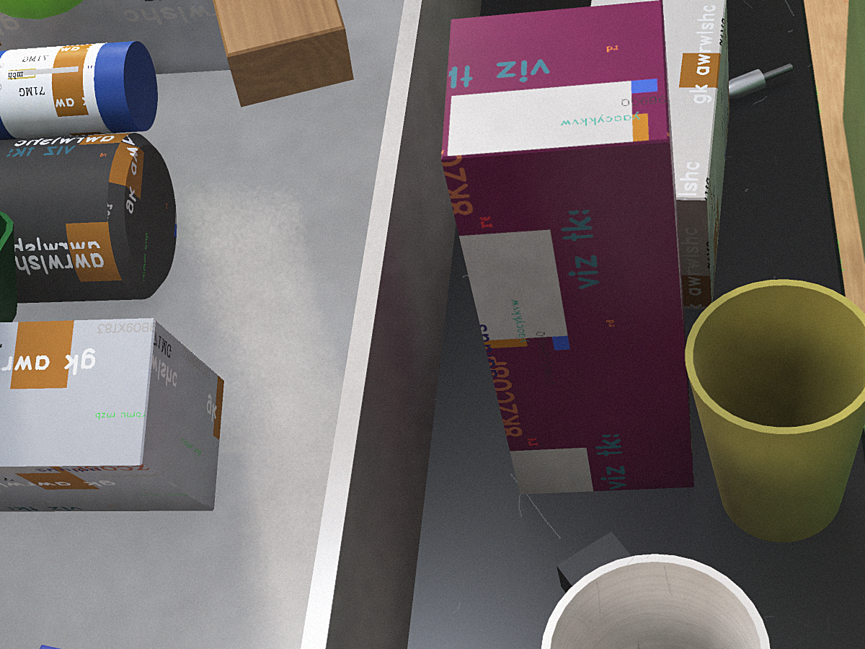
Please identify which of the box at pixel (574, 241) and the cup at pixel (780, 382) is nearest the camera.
the box

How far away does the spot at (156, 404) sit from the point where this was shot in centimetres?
~64.2 centimeters

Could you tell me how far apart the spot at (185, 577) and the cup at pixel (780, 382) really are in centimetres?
~27.2 centimeters

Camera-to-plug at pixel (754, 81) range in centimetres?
~80.9 centimeters

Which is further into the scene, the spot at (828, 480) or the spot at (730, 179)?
the spot at (730, 179)

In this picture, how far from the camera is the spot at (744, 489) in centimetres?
~62.3 centimeters

